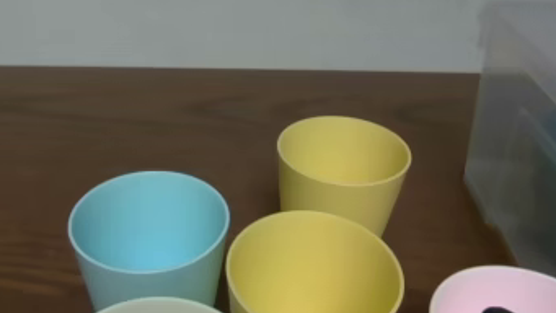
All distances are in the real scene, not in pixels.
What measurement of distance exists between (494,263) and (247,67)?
0.341 m

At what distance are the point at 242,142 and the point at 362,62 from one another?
0.691ft

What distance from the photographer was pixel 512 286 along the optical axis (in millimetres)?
242

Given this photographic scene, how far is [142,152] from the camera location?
0.448 meters

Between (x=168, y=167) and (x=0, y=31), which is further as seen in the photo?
(x=0, y=31)

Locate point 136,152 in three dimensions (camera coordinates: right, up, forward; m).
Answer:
(-0.124, 0.004, 0.448)

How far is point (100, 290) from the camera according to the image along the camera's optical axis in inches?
9.14

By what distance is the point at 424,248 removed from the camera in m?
0.376

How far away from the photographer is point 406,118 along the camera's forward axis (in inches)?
20.98

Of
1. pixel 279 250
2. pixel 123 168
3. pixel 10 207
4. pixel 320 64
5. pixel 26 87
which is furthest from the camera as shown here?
pixel 320 64

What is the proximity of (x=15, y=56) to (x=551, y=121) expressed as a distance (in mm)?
533

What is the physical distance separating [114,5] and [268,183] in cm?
27.9

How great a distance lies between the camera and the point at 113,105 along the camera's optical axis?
0.516 meters

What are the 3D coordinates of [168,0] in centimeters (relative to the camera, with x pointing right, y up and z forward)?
(-11.8, 16.7, 55.5)

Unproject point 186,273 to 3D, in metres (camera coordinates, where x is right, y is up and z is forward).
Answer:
(-0.040, -0.051, 0.228)

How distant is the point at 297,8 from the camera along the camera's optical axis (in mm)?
573

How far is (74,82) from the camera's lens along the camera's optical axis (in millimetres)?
552

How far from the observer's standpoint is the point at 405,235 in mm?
386

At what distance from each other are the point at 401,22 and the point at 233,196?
304mm

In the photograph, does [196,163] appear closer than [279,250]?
No

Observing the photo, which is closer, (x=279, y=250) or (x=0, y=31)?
(x=279, y=250)

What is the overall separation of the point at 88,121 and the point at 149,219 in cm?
23.5

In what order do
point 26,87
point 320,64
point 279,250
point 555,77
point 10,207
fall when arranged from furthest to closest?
point 320,64 > point 26,87 > point 10,207 > point 555,77 > point 279,250
